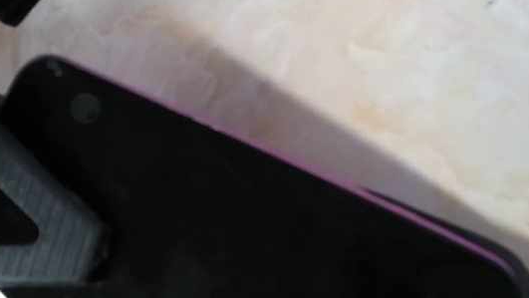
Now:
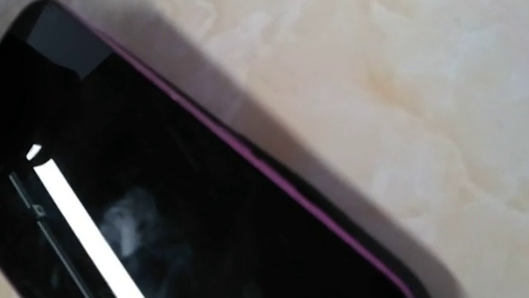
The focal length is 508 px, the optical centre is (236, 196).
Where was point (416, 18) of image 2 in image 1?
[389, 50]
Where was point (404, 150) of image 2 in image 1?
[395, 168]
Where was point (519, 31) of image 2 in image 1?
[481, 42]
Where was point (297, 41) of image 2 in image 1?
[288, 91]
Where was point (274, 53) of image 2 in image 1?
[270, 105]
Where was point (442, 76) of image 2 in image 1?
[419, 96]
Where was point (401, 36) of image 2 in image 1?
[378, 69]
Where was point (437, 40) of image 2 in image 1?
[410, 66]
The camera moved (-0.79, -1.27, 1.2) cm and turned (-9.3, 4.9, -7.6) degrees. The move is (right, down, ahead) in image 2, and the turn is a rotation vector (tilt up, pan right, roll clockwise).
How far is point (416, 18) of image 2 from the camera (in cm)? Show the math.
In image 1: (389, 50)
Lens distortion: too large to triangulate
Depth ≈ 12.4 cm
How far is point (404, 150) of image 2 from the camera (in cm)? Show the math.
In image 1: (395, 168)
Lens distortion: too large to triangulate
Depth ≈ 11.9 cm
